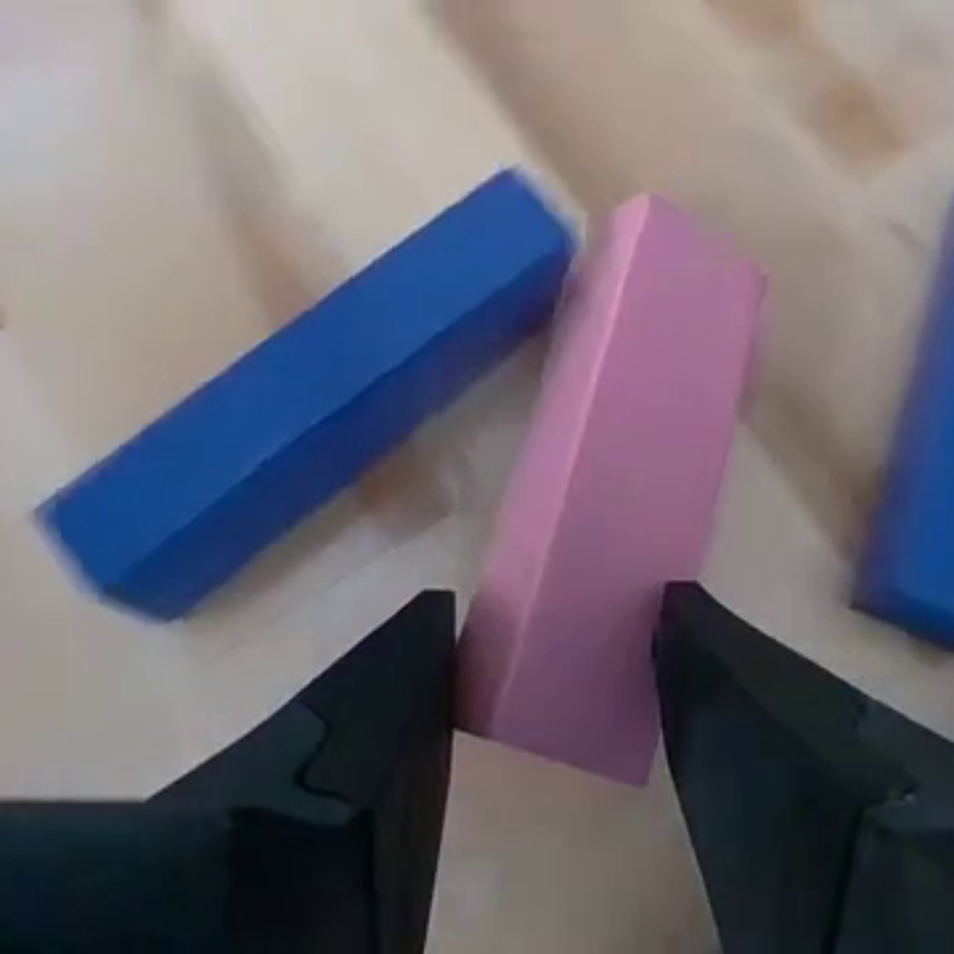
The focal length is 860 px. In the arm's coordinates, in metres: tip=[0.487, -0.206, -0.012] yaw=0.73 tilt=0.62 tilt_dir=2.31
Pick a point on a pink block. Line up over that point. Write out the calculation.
Pink block: at (610, 488)
Where the gripper would land: (564, 634)
Gap right in the picture ≈ 0.005 m
Gap up in the picture ≈ 0.017 m
Picture right, in the arm's axes = (cos(yaw), sin(yaw)) = (cos(0.73), sin(0.73)) = (0.745, 0.667)
Picture up, in the arm's axes = (-sin(yaw), cos(yaw)) = (-0.667, 0.745)
Move = gap right * picture right + gap up * picture up = 0.005 * (0.745, 0.667) + 0.017 * (-0.667, 0.745) = (-0.008, 0.016) m
Target = tip + move = (0.487, -0.206) + (-0.008, 0.016) = (0.479, -0.190) m
Distance to move = sqrt((-0.008)^2 + 0.016^2) = 0.018 m
Lined up before the move (within 0.02 m)? 0.018 < 0.02, so yes
